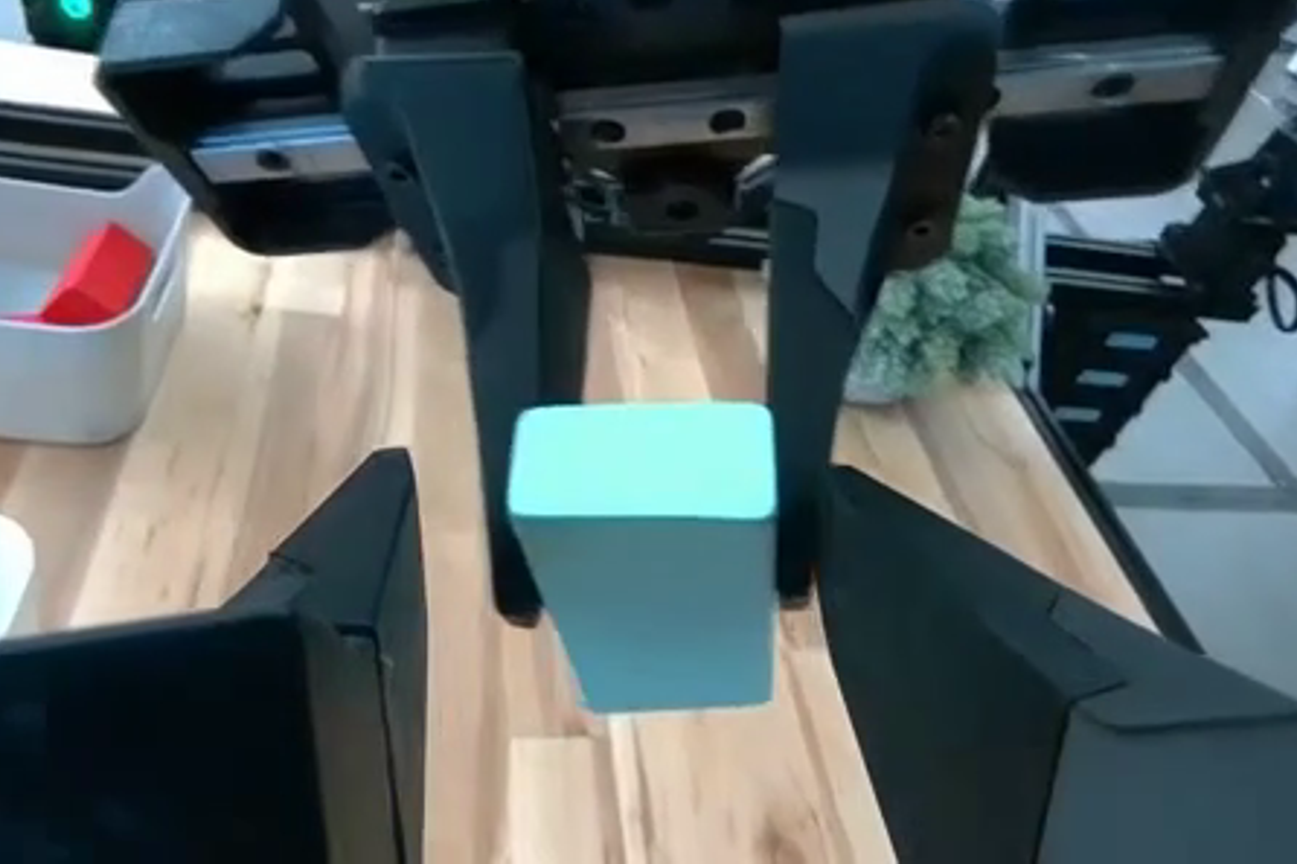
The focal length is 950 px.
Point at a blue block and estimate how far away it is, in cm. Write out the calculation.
Location: (641, 481)
Opposite edges: (526, 560), (770, 554)
Size in the image = √((770 - 526)² + (560 - 554)²) = 244 px
Physical size ≈ 2.8 cm
Distance from the camera = focal length × physical size / size in the image = 950 × 2.8 / 244 = 10.9 cm
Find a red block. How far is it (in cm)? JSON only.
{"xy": [111, 266], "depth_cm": 49.3}
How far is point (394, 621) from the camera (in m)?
0.071
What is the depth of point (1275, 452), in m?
2.222
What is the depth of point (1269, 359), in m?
2.524
